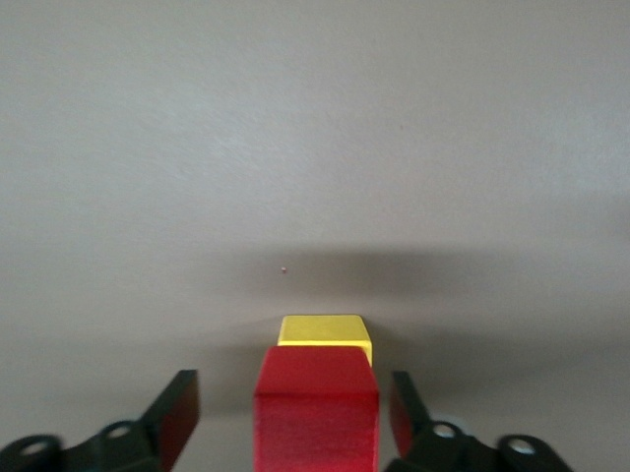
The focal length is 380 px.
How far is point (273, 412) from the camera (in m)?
0.144
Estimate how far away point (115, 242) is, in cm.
23.3
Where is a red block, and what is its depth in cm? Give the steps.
Position in the image: (316, 398)
Endpoints: (254, 409), (377, 409)
Span in pixels = 377 - 254 = 123 px
Actual span ≈ 4.7 cm
Distance = focal length × actual span / span in pixels = 380 × 4.7 / 123 = 14.5 cm
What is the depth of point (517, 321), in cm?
24.3
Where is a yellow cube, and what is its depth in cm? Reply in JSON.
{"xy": [302, 329], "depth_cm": 21.1}
